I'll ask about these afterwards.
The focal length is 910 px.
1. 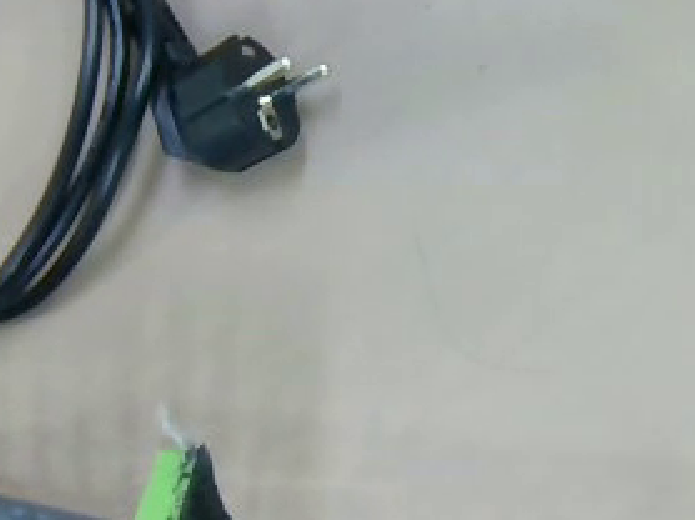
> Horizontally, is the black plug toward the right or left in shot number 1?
left
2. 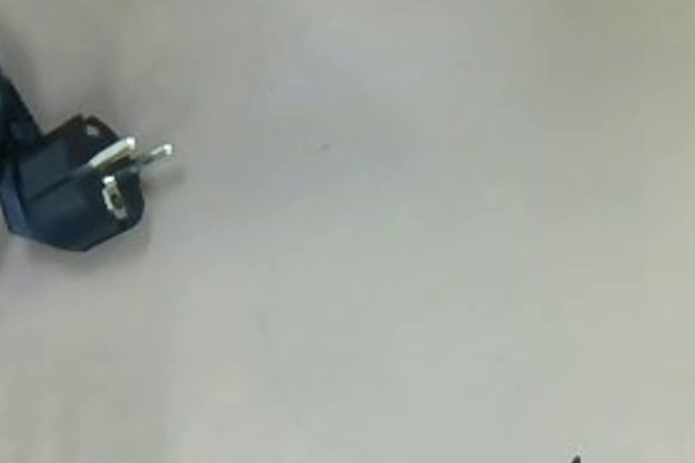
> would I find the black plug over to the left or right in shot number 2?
left
